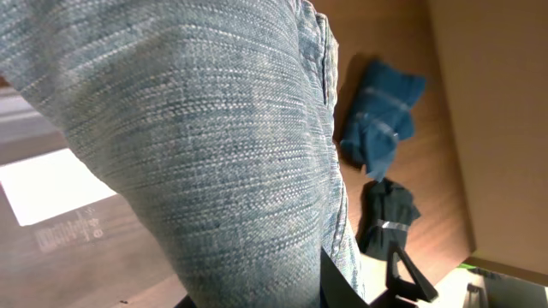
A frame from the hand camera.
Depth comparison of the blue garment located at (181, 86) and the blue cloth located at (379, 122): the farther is the blue cloth.
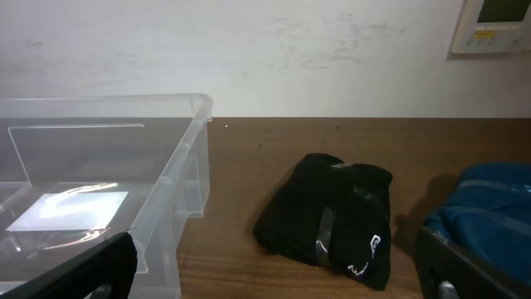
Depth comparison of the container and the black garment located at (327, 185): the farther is the container.
